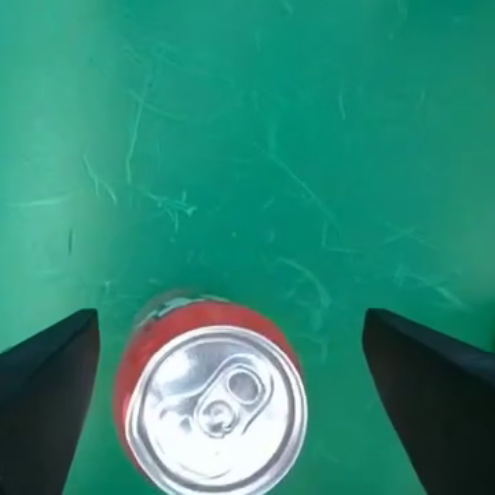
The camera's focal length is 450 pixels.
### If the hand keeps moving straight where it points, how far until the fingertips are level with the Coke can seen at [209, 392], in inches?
Around 0.9 inches forward.

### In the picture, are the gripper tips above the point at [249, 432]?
Yes.

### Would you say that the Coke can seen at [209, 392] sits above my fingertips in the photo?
No.

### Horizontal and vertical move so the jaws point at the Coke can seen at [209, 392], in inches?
Move 0.2 inches left and 1.4 inches down to align with the Coke can seen at [209, 392].

